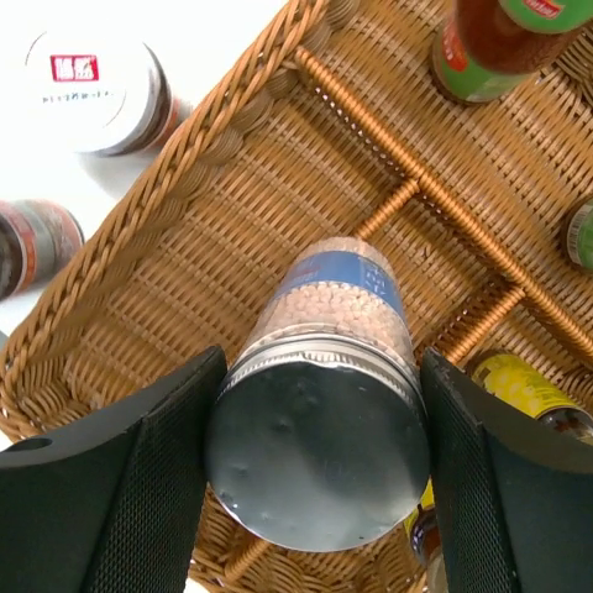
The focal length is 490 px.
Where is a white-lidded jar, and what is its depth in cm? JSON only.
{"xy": [100, 93], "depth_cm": 21.0}
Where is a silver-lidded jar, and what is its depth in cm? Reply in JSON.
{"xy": [316, 447], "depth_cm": 11.2}
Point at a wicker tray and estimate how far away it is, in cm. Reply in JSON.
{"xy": [328, 135], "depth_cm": 29.9}
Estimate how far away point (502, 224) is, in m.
0.312
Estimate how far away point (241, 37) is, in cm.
29.1
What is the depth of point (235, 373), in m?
0.116
